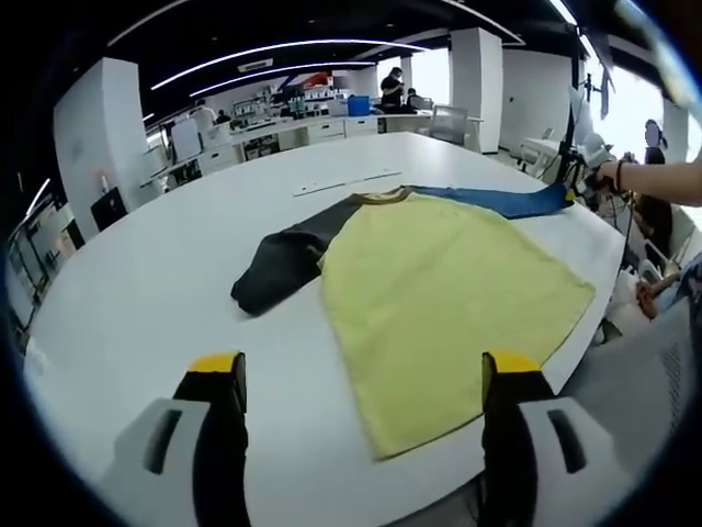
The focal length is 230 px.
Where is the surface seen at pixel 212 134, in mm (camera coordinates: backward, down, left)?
(-1644, -1187, 1433)

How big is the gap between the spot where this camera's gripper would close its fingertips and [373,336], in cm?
10.2

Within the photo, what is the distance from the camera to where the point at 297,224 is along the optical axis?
0.406m

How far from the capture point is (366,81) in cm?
530.2

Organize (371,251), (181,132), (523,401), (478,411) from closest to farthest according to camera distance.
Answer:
(523,401) < (478,411) < (371,251) < (181,132)

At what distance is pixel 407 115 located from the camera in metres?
2.418

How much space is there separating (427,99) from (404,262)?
508.4 cm

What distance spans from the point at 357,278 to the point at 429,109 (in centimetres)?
502.8

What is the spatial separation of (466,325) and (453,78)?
5138 mm

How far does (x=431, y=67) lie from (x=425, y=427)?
21.311 feet

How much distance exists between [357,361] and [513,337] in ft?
0.552

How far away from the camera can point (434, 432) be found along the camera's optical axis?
14.2cm

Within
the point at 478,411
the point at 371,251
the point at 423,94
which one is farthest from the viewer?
the point at 423,94

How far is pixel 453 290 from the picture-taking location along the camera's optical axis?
26.0cm

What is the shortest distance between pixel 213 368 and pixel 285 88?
6382 mm

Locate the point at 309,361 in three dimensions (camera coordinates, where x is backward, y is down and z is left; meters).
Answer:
(-0.205, 0.100, 0.050)

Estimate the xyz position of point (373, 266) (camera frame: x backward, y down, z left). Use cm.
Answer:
(-30.2, 1.0, -1.5)

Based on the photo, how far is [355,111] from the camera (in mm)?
2310

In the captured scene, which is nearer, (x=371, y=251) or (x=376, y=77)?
(x=371, y=251)

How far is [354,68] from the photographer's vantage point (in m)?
5.167

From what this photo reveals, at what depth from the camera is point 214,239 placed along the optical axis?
0.393 meters

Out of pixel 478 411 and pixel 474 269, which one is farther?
pixel 474 269

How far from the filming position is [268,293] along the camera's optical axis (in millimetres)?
264

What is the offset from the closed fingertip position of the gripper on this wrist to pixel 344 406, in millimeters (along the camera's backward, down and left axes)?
(-44, 76, 12)

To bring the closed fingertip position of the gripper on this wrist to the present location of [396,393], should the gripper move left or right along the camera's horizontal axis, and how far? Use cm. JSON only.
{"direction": "right", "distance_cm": 3.3}

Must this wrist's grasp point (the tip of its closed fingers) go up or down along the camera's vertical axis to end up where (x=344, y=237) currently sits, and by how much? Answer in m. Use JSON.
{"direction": "up", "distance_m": 0.082}

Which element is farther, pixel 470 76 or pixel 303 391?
pixel 470 76
